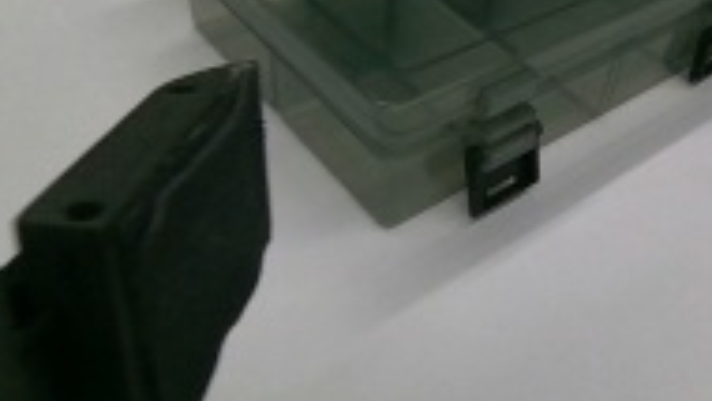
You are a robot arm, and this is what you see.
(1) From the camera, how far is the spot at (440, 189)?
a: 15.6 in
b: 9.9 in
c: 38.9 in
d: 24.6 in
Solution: b
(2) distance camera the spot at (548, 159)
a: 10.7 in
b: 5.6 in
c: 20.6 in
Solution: a
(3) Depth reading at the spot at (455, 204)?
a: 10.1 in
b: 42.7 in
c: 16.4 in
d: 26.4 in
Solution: a
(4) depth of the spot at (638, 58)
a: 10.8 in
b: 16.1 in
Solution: a
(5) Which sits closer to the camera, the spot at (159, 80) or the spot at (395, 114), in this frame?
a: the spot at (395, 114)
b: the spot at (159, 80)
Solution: a
